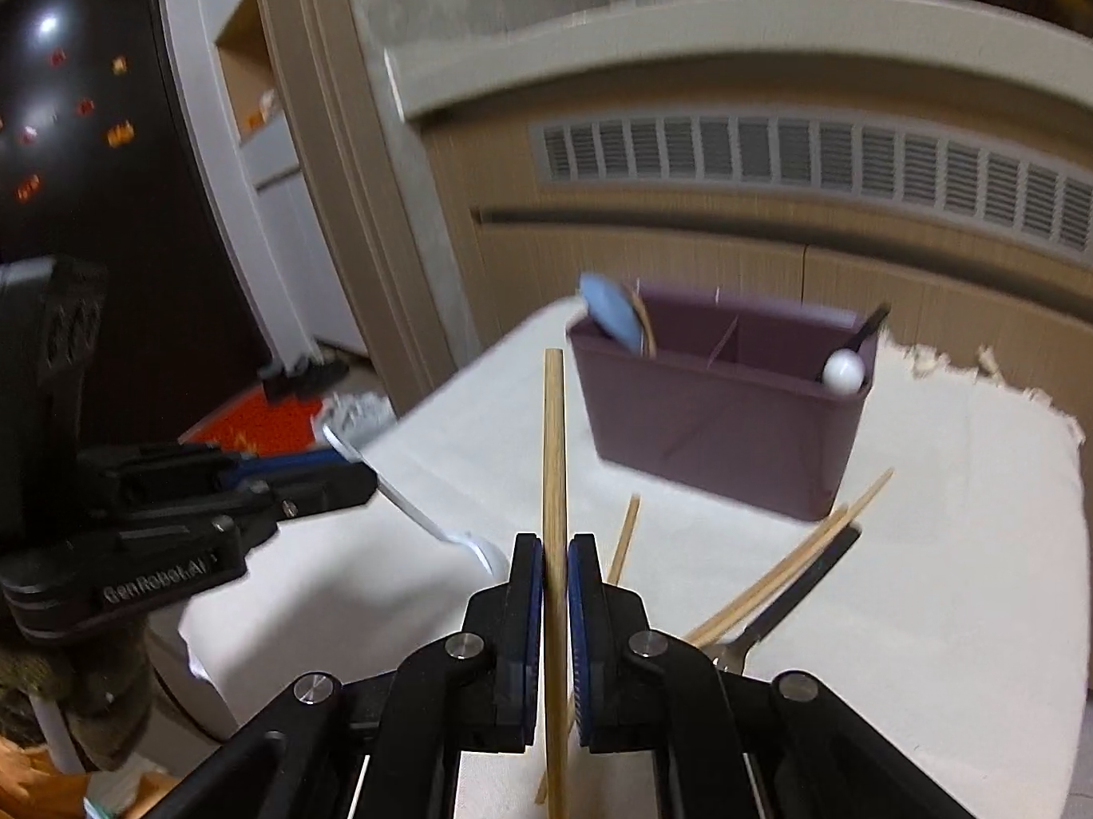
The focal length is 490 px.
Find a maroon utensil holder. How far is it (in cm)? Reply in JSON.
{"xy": [730, 412], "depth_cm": 26.3}
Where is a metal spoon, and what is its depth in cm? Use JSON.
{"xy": [730, 657], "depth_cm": 22.0}
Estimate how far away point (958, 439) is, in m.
0.29
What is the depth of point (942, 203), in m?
0.27
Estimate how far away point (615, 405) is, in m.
0.32
